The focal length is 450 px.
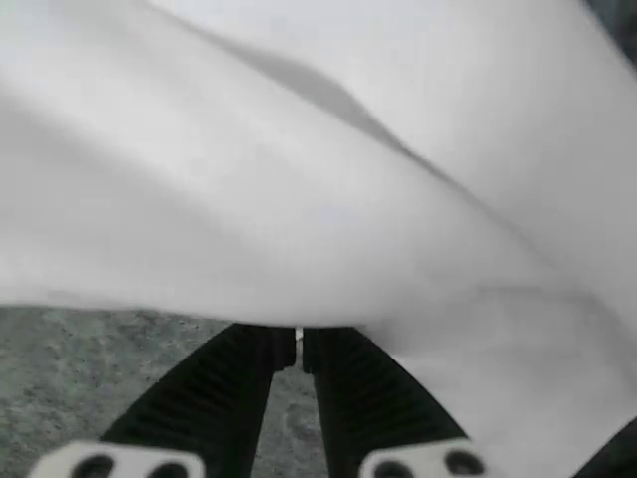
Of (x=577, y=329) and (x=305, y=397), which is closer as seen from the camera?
(x=577, y=329)

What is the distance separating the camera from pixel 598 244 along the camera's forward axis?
0.354 feet

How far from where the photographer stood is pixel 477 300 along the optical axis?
119 millimetres

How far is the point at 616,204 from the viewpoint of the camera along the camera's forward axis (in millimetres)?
102

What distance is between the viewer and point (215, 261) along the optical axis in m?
0.115

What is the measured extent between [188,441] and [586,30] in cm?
10.6

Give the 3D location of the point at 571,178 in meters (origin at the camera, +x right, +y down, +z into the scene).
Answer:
(0.054, -0.013, 0.100)

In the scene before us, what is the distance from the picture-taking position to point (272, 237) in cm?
11.1

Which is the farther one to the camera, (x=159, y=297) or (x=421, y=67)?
(x=159, y=297)

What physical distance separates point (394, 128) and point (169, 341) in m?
0.089

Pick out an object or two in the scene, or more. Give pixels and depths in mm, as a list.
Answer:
- white shirt [300, 198]: 105 mm

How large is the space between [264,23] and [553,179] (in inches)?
2.77

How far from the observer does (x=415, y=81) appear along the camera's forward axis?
0.302 ft

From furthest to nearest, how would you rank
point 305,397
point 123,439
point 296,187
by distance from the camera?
point 305,397 > point 296,187 > point 123,439

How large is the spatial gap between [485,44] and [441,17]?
0.034 feet

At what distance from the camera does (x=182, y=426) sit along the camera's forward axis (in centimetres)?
8.4

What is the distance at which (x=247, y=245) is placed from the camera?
0.112 m

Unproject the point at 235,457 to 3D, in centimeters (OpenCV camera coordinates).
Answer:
(-1.7, 4.0, 8.2)
